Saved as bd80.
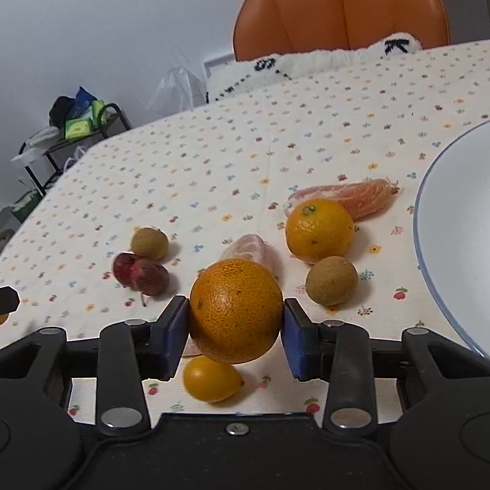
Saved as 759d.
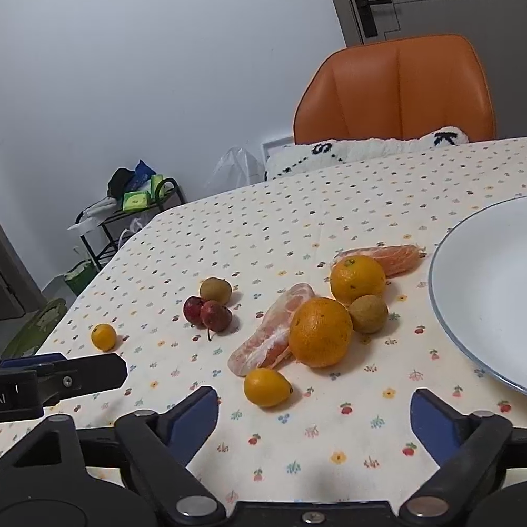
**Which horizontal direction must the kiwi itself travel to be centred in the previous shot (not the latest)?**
left

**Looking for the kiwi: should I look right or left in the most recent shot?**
right

